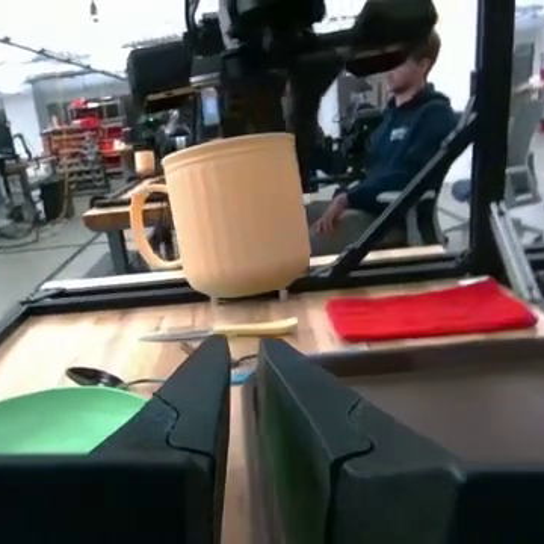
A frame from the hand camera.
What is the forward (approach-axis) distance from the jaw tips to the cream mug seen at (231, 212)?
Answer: 18.0 centimetres
